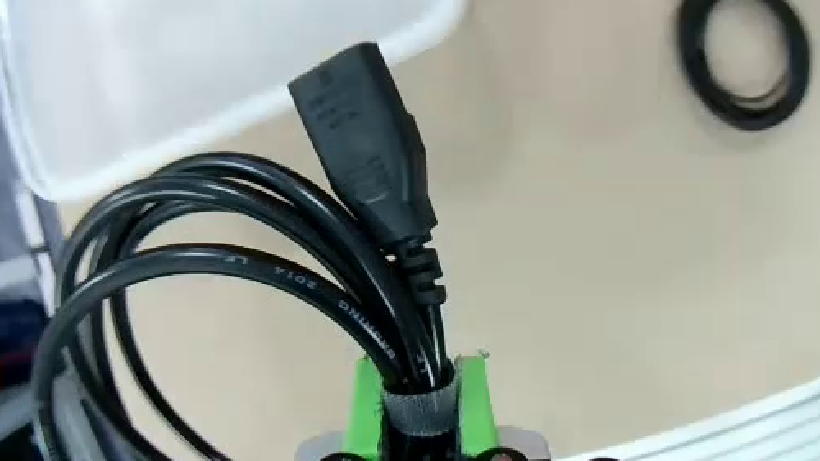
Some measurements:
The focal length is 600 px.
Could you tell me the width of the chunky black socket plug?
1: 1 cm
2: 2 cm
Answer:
2
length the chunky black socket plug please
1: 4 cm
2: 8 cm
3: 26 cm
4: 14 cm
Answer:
1
